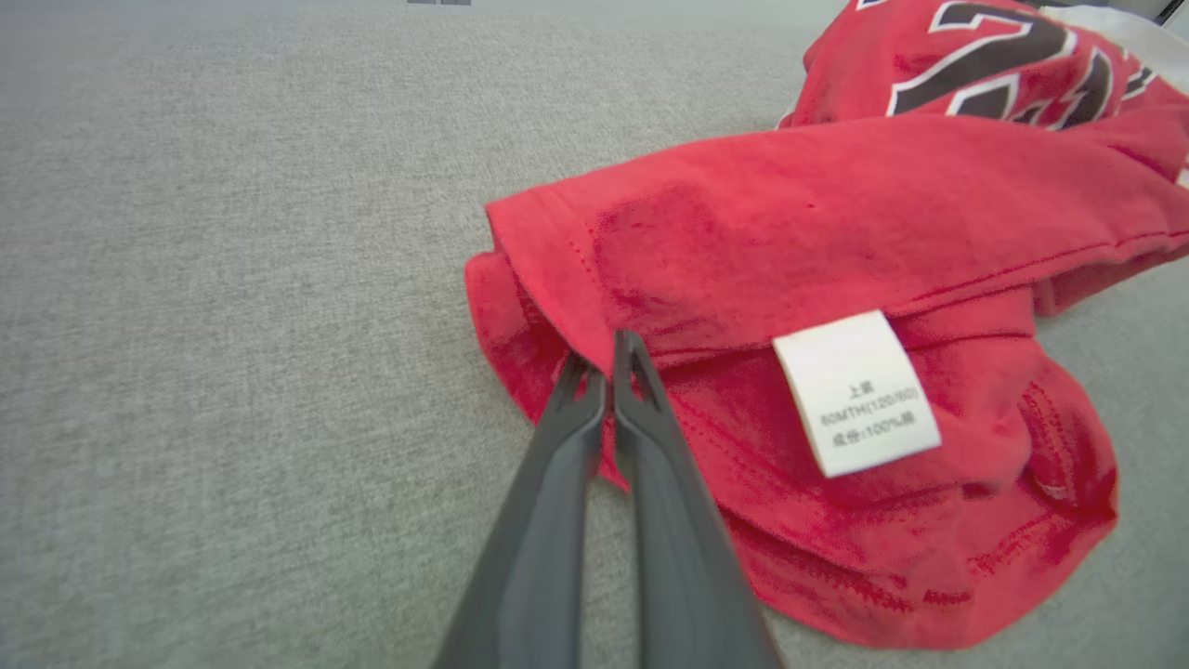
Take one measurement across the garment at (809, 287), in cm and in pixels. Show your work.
Actual span ≈ 14.2 cm
Opposite edges: (495, 202), (1041, 350)
Apparent span = √((1041 - 495)² + (350 - 202)²) = 566 px
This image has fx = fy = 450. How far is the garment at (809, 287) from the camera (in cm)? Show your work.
Depth = focal length · actual span / apparent span = 450 · 14.2 / 566 = 11.3 cm
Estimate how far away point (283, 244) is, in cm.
13.4
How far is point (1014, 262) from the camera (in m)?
0.106
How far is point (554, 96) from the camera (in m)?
0.215
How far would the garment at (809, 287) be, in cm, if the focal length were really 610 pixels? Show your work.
Depth = focal length · actual span / apparent span = 610 · 14.2 / 566 = 15.3 cm
